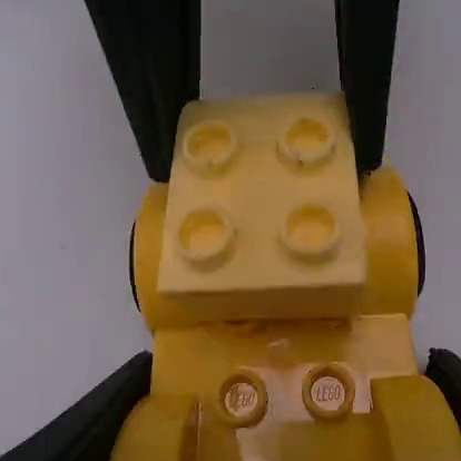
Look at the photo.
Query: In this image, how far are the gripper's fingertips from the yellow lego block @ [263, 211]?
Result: 4 centimeters
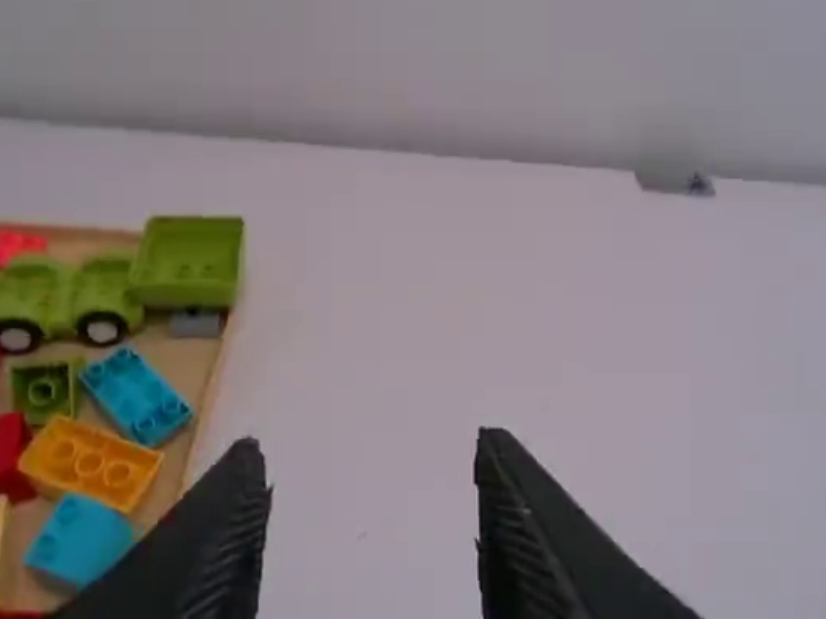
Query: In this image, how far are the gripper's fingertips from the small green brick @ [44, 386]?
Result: 30 centimeters
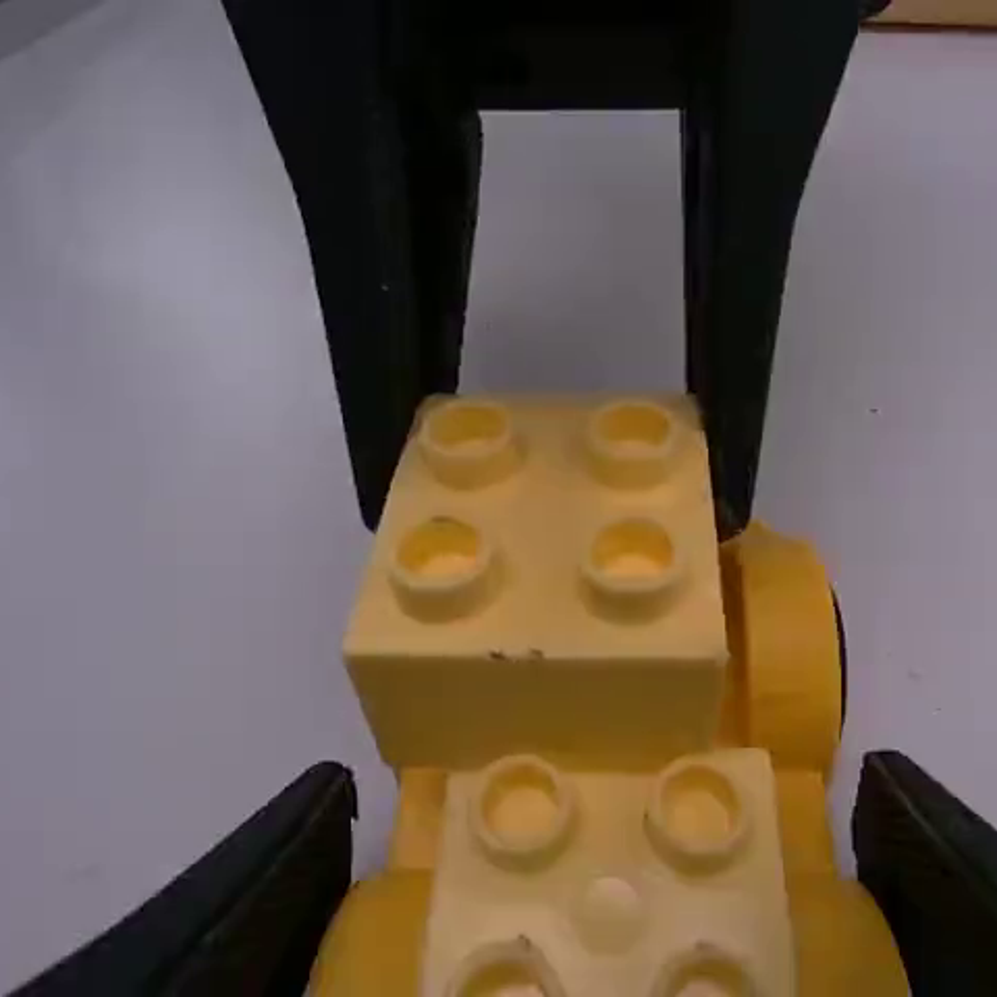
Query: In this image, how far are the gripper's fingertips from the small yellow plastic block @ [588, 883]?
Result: 2 centimeters
